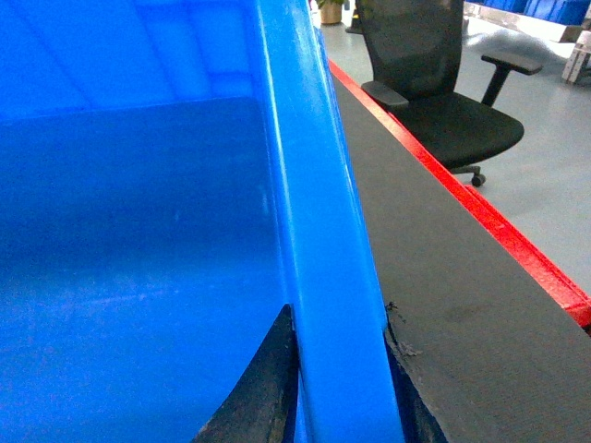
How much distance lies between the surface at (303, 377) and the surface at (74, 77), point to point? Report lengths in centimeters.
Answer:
25.7cm
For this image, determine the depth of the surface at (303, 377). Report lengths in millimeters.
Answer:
68mm
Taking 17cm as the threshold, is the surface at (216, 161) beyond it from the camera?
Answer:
yes
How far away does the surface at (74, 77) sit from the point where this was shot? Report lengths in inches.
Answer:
9.4in
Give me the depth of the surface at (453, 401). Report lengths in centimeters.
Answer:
6.5cm
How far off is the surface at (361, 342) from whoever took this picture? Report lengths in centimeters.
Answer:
7.2cm
